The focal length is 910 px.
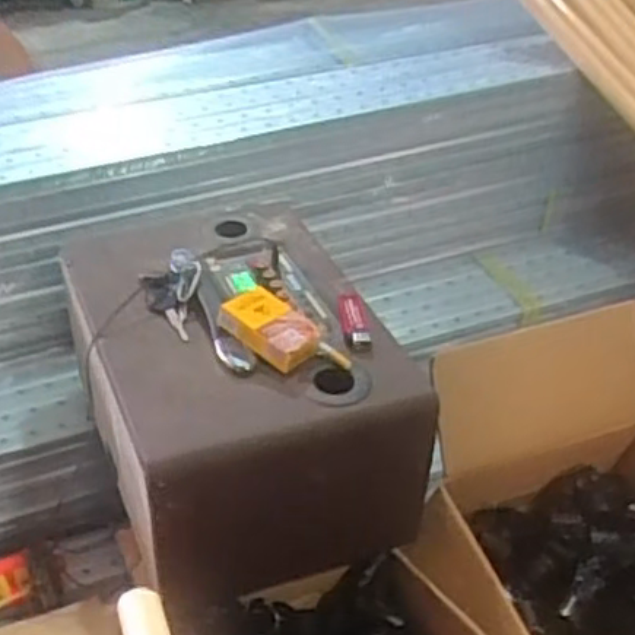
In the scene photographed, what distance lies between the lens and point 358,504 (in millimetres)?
900

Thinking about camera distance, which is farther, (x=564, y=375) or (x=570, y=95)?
(x=570, y=95)

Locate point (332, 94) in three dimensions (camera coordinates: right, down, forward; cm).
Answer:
(1.9, -32.0, 135.9)

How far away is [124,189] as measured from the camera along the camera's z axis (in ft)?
3.841

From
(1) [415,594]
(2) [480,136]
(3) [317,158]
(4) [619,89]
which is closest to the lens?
(1) [415,594]

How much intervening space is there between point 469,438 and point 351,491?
165 millimetres

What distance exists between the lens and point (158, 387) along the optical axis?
32.35 inches

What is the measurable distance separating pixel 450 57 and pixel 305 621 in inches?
36.29

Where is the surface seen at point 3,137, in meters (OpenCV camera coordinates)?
(-0.403, -0.230, 1.169)

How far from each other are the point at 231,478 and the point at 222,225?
1.167 ft

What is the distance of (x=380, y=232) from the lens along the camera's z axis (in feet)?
4.549

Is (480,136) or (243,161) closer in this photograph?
(243,161)

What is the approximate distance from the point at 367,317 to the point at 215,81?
62.5 centimetres

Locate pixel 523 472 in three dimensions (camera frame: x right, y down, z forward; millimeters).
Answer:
(231, 175, 1039)

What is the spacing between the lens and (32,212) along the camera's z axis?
1.115 m

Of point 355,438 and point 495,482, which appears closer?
point 355,438

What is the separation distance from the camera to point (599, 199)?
154.1cm

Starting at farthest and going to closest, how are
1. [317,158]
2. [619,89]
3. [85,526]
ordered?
[619,89] > [317,158] > [85,526]

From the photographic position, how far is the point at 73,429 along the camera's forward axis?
3.557 ft

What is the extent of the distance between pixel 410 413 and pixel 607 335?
30.1 cm

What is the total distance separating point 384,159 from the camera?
4.414ft

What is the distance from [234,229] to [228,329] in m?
0.217

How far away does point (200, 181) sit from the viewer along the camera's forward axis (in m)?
1.217
